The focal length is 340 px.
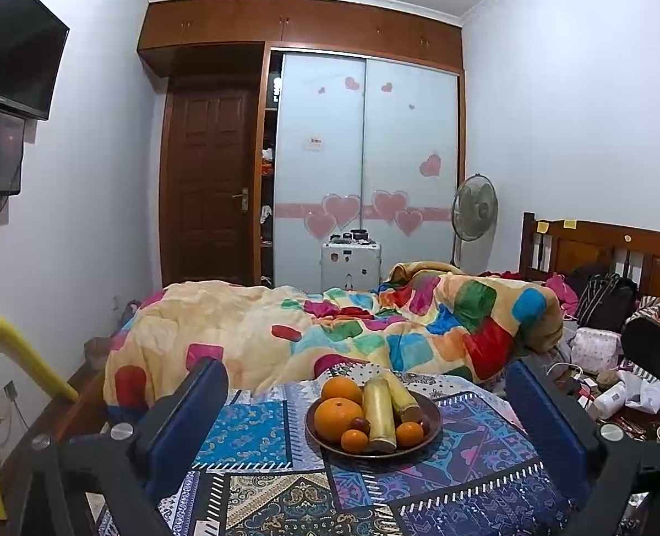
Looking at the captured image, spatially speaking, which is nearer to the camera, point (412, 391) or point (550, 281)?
point (412, 391)

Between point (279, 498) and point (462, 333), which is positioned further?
point (462, 333)

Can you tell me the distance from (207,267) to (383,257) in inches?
59.34

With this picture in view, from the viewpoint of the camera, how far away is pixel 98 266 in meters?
1.742

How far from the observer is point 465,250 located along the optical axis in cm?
236.4

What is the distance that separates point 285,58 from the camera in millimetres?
2095

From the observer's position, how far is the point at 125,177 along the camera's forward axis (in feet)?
6.853

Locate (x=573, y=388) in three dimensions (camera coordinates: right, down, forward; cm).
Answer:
(63.5, 32.7, 68.6)

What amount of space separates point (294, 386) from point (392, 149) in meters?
2.047

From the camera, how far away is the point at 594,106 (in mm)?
1117

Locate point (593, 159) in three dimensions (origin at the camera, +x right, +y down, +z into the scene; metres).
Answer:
(1.241, -0.525, 1.190)

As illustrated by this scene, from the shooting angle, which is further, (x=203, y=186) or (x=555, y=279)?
(x=203, y=186)

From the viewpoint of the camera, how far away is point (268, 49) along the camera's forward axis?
2008 millimetres

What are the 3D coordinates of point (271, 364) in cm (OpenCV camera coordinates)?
(-13.7, 22.0, 74.8)

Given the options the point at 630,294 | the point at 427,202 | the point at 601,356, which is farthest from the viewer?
the point at 427,202

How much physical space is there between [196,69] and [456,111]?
218.8 centimetres

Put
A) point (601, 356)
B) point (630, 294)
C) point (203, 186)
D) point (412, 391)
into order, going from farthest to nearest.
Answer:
point (203, 186) → point (630, 294) → point (601, 356) → point (412, 391)

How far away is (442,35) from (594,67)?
150.0cm

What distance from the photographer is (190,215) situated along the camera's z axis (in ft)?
8.955

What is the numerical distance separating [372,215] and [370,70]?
3.603ft

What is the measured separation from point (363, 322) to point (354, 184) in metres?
1.512

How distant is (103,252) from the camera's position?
1803mm

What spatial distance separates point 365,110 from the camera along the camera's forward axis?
88.19 inches
